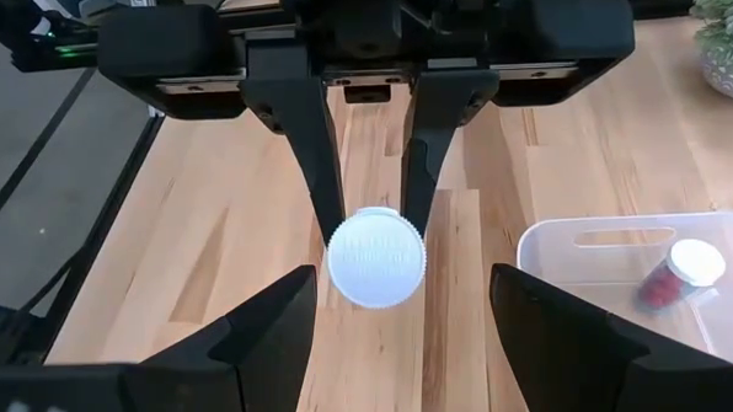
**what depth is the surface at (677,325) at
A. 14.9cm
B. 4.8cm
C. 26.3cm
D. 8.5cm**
C

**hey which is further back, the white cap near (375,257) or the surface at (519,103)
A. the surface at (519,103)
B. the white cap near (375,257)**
A

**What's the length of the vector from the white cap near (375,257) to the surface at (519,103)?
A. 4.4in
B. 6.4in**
A

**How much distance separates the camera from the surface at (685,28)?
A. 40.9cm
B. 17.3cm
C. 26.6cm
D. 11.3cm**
A

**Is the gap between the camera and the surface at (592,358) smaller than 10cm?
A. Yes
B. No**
A

